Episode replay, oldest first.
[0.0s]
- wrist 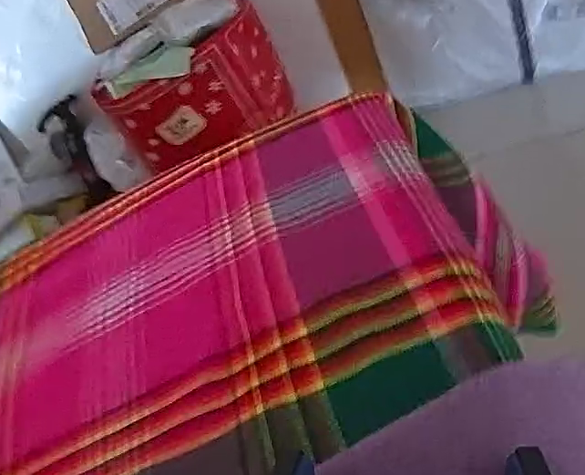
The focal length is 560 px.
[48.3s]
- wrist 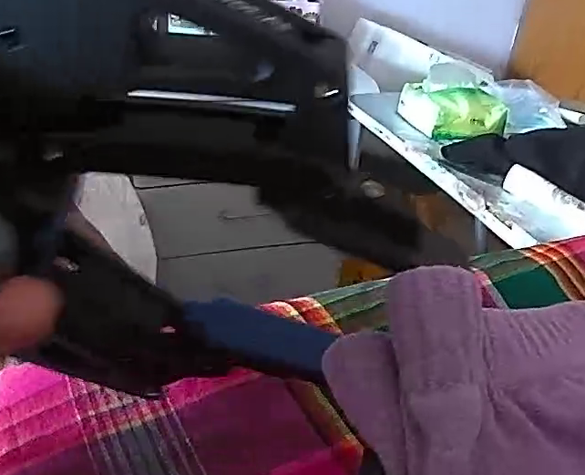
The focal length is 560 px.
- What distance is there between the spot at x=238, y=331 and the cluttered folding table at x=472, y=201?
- Around 19.8 in, point to point.
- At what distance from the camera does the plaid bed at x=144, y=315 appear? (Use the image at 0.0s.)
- It's 8.1 in away.
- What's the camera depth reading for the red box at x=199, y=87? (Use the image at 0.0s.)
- Roughly 34.6 in.
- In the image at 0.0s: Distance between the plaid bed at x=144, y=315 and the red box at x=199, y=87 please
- Estimated: 28.8 in.
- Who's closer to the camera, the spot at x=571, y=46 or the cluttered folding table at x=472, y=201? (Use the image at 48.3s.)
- The cluttered folding table at x=472, y=201, I think.
